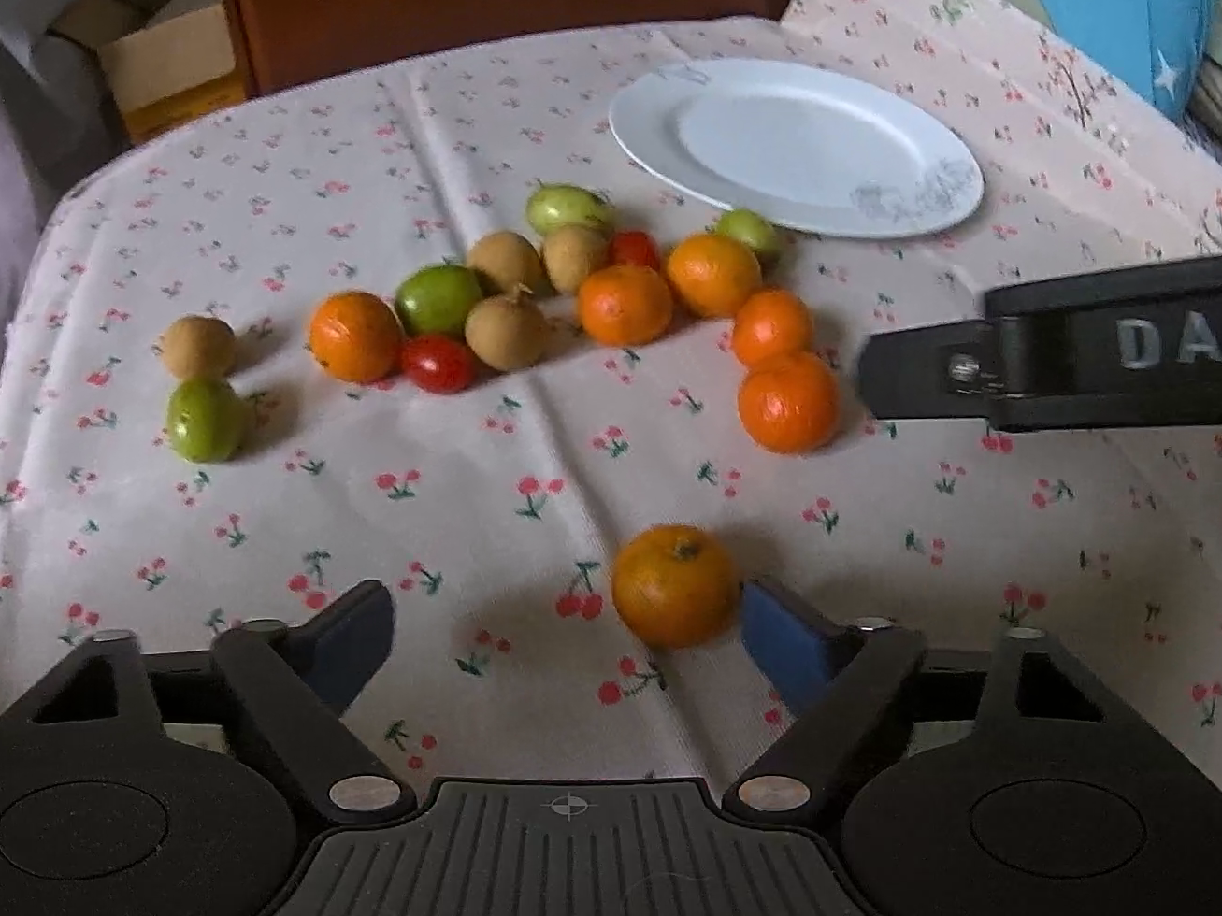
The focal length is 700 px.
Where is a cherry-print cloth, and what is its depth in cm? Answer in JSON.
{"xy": [478, 487], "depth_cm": 20.9}
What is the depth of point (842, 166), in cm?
33.2
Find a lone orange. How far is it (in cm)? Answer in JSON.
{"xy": [674, 585], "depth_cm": 15.9}
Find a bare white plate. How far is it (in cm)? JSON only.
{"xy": [796, 146], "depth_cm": 34.4}
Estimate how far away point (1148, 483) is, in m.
0.188
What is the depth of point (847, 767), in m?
0.064
